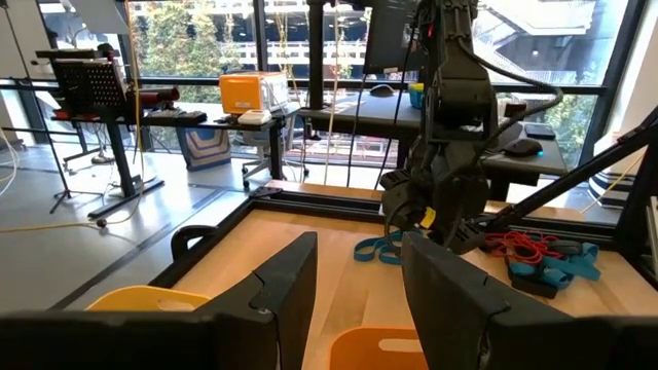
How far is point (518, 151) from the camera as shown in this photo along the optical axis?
2.913ft

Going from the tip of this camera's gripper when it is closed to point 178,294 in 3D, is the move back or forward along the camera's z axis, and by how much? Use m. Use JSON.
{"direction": "forward", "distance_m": 0.258}

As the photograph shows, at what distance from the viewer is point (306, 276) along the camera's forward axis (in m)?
0.083

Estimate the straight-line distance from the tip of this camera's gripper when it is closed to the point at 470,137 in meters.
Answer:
0.318

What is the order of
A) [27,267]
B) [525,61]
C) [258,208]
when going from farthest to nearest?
[525,61], [27,267], [258,208]

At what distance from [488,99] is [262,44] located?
3.382m

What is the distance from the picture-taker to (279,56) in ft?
11.068

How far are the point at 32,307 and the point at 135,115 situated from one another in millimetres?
1166

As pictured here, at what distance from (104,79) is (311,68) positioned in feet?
5.300

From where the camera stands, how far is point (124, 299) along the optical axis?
365 millimetres

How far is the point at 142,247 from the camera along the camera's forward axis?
2.166 m

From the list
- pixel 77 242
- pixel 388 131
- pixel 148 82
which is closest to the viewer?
pixel 388 131

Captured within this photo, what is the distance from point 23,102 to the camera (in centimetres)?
342.7

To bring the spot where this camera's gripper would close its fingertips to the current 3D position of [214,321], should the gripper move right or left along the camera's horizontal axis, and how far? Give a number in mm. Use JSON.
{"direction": "left", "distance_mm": 22}

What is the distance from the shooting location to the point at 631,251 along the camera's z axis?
57.6 cm

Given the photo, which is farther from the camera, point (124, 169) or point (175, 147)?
point (175, 147)

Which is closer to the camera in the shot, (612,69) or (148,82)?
(612,69)

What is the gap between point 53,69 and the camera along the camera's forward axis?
203.5cm

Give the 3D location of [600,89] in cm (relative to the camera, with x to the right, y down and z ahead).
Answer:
(241.9, -88.7, 296.2)

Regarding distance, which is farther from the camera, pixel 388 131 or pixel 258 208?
pixel 388 131

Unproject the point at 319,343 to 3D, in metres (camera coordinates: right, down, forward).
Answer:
(-0.016, 0.188, 0.402)

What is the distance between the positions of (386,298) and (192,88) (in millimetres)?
3601

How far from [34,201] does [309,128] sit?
2872 mm

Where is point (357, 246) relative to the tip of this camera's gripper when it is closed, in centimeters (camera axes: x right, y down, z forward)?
(3.4, 8.3, 47.9)

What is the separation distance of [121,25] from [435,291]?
11.342 feet

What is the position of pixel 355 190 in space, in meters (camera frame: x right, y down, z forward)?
(0.057, 0.005, 0.818)

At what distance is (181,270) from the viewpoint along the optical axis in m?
0.521
